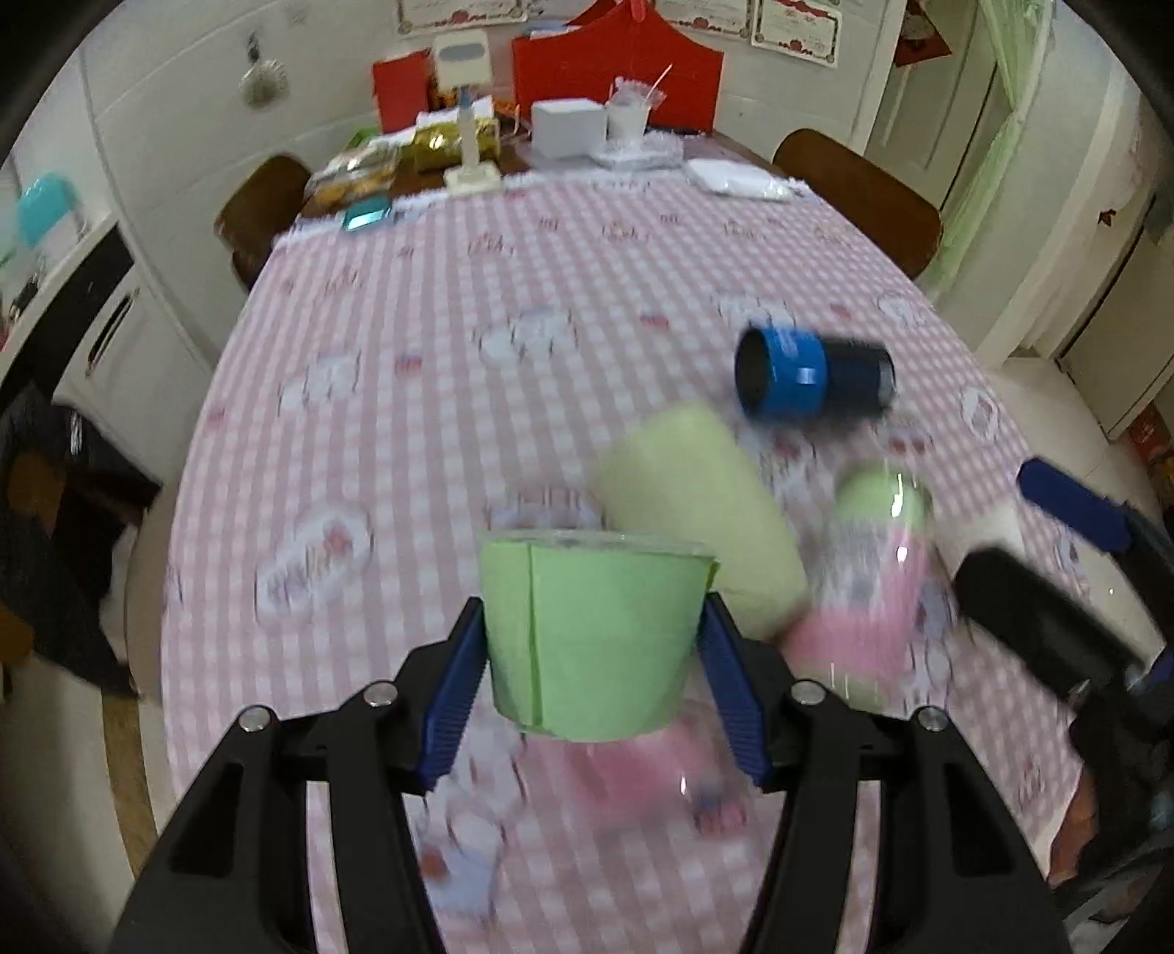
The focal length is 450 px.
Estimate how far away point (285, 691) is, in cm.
19.8
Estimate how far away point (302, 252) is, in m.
0.42
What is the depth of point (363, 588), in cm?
23.5
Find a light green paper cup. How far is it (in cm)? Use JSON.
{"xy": [588, 617], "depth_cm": 9.3}
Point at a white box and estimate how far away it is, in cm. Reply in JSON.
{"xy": [569, 127], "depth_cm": 52.2}
